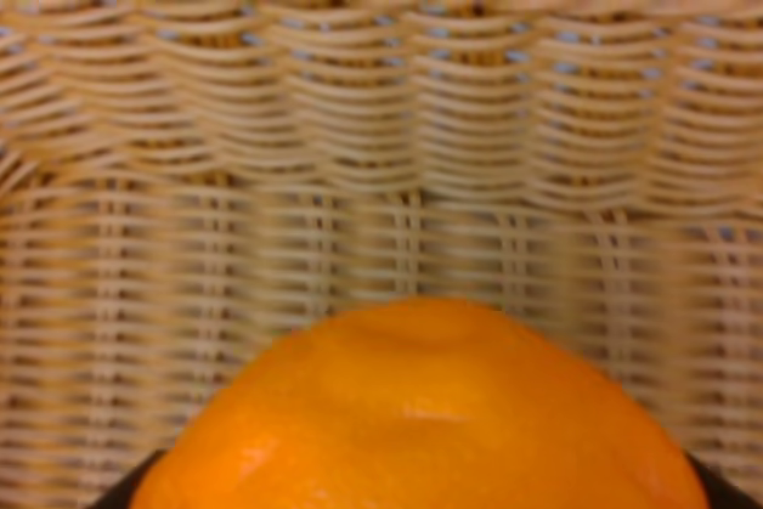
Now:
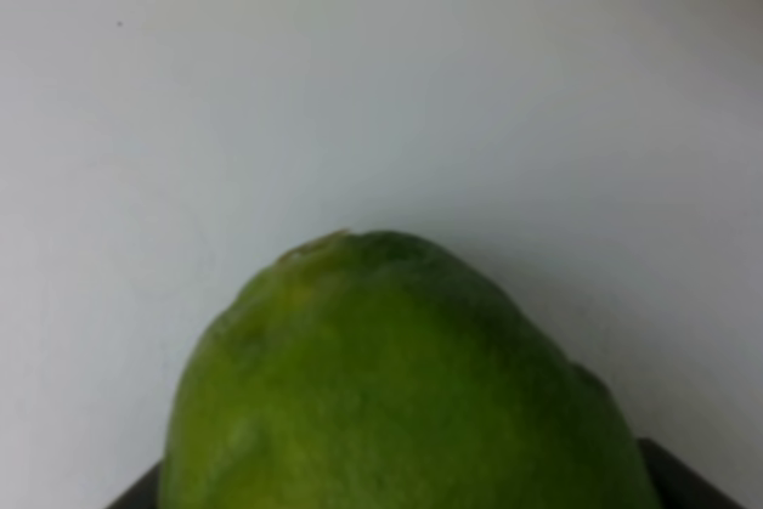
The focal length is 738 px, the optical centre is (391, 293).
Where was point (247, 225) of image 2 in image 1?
out of view
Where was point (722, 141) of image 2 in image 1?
out of view
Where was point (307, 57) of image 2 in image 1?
out of view
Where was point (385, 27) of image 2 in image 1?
out of view
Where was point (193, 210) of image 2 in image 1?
out of view
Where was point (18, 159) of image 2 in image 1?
out of view
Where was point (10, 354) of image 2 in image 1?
out of view
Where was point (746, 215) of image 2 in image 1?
out of view
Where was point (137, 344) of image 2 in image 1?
out of view
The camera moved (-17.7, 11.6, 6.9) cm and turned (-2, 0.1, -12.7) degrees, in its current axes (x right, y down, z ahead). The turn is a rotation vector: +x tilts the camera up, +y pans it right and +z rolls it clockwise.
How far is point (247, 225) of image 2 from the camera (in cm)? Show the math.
Match in image 1: out of view, so can't triangulate
Estimated depth ≈ 14.2 cm
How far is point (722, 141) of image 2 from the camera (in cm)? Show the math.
Match in image 1: out of view, so can't triangulate
Estimated depth ≈ 13.9 cm
